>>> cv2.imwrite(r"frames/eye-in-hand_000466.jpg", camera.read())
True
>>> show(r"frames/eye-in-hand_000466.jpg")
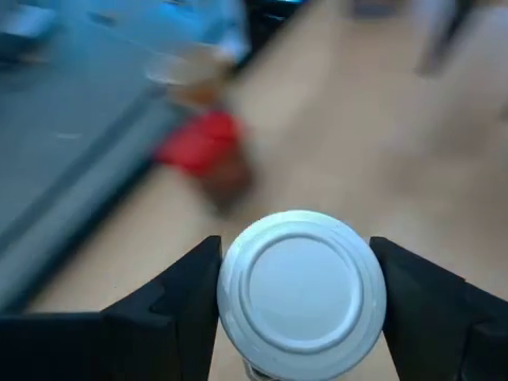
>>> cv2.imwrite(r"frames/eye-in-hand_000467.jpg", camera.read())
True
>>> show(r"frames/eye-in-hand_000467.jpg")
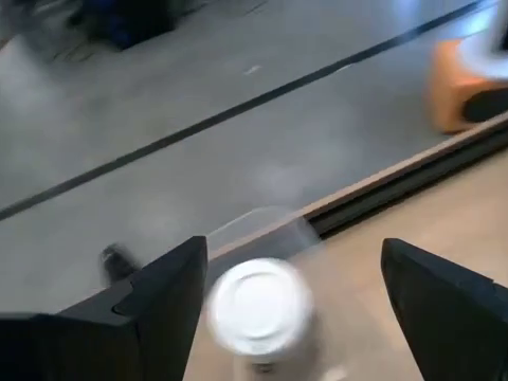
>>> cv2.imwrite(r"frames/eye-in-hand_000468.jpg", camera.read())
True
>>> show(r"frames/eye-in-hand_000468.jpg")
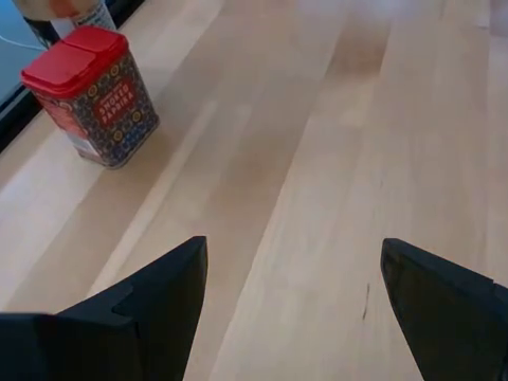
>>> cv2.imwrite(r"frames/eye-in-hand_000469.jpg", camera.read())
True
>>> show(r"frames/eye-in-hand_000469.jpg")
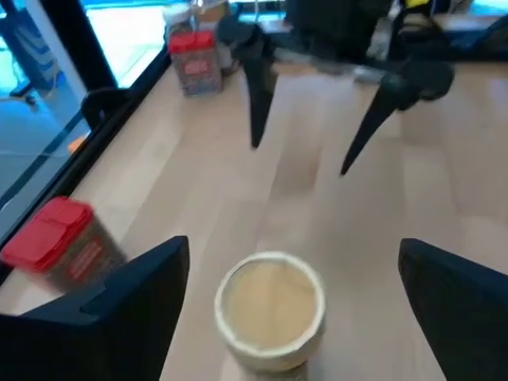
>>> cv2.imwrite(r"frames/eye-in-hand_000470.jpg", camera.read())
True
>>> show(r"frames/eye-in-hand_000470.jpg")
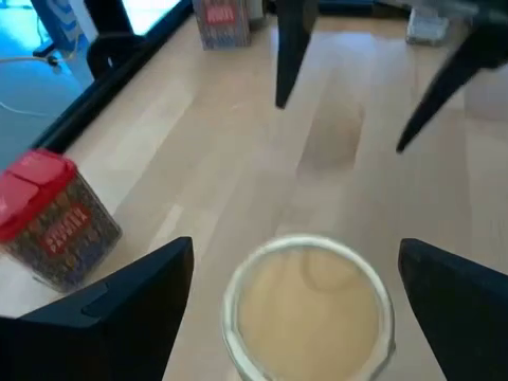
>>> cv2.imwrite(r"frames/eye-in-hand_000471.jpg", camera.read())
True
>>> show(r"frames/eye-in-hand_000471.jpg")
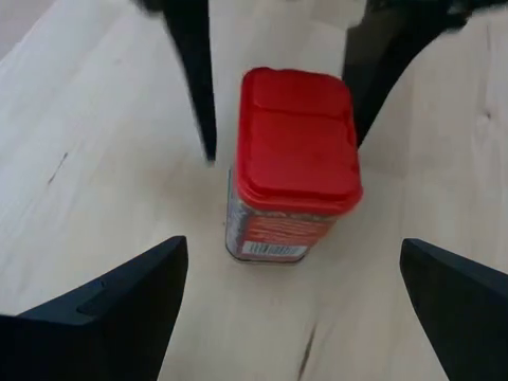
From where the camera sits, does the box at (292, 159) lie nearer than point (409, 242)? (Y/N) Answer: N
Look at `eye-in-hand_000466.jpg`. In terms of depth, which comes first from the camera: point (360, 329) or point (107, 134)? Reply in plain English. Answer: point (360, 329)
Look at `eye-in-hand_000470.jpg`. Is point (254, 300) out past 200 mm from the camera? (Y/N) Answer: N
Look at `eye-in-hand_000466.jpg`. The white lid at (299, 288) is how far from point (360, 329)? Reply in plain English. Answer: roughly 18 mm
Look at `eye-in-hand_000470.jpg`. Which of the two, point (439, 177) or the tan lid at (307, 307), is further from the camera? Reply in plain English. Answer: It's point (439, 177).
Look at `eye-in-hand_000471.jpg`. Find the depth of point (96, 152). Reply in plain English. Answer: Roughly 207 mm from the viewpoint.
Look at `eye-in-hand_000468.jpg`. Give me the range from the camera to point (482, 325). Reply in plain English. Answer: I'd estimate 63 mm.
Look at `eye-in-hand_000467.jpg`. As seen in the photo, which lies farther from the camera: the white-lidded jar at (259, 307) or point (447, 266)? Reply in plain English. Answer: The more distant is the white-lidded jar at (259, 307).
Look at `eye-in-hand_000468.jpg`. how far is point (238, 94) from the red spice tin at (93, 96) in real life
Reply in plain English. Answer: Best guess: 128 mm.
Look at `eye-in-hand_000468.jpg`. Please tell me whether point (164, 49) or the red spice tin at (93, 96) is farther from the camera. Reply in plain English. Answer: The more distant is point (164, 49).
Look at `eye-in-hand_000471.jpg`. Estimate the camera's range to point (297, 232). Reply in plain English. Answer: Roughly 145 mm from the viewpoint.
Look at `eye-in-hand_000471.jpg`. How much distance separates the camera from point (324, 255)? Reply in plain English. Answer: That's 200 mm.
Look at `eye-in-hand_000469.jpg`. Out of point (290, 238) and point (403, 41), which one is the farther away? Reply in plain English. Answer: Point (403, 41) is the more distant one.
